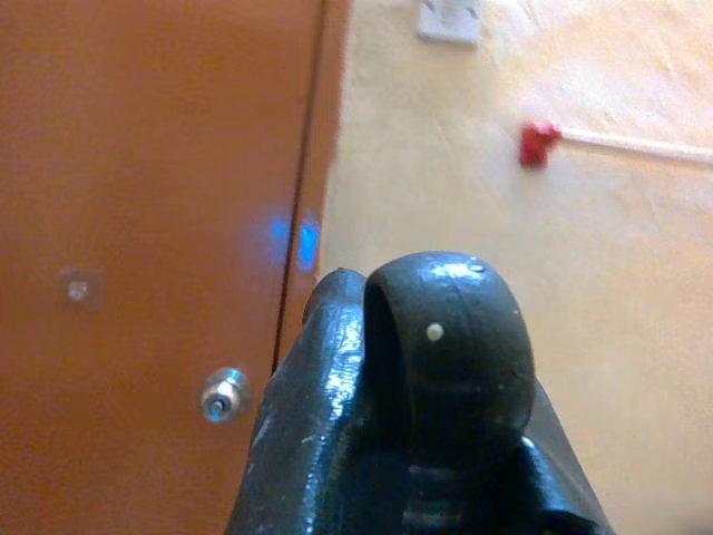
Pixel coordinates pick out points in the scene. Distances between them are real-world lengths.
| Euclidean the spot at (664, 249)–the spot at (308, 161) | 51cm. |
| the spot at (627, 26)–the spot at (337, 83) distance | 43cm. |
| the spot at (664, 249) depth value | 63cm. |
